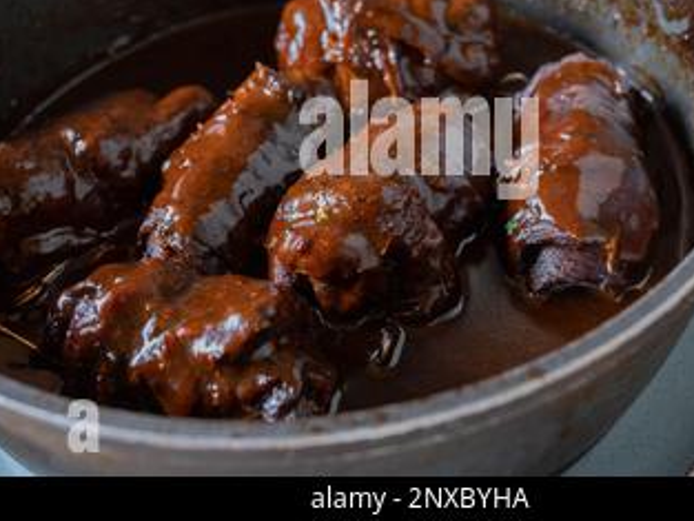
Range to the meat wrapped roll at <191, 344> (cm)?

approx. 55.2 cm

How wide is the meat wrapped roll at <191, 344> from the gripper's point of view (cm)?

approx. 4.6 cm

Estimate the physical length of the meat wrapped roll at <191, 344> from the picture. (Unit: cm)

approx. 9.4 cm

